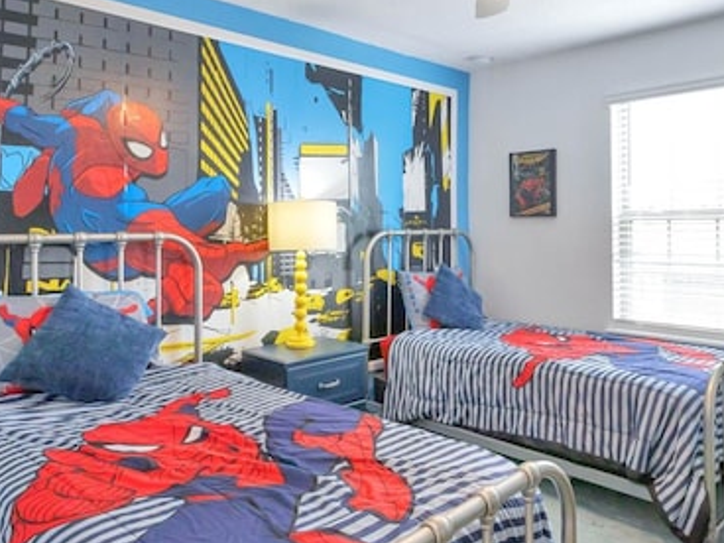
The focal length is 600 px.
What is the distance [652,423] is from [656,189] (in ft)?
5.58

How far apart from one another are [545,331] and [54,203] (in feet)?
8.81

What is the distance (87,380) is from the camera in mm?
2319

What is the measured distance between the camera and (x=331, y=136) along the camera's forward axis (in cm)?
371

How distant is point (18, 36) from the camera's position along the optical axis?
2615mm

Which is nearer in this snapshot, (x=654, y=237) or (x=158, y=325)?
(x=158, y=325)

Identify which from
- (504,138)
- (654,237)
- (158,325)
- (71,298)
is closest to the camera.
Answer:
(71,298)

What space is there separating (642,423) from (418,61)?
112 inches

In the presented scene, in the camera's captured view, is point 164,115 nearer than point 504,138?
Yes

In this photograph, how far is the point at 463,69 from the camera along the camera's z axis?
4.48 m

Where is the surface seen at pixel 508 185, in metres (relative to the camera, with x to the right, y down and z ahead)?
(1.10, -0.64, 4.34)

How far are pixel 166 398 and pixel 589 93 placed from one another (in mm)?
3126

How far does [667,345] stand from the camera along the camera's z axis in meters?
3.22

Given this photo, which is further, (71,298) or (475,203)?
(475,203)

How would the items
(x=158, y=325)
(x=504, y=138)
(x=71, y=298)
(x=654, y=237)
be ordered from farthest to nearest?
(x=504, y=138) > (x=654, y=237) > (x=158, y=325) > (x=71, y=298)

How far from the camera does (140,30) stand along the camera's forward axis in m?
2.94

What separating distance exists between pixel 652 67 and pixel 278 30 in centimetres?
229

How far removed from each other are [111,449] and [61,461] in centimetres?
13

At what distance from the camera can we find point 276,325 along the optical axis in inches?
140

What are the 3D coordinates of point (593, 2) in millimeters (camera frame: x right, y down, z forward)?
(1239, -1440, 2979)

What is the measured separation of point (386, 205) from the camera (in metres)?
4.08

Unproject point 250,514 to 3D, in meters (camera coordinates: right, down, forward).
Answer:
(-0.24, 0.54, 1.46)

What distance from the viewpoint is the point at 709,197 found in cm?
332
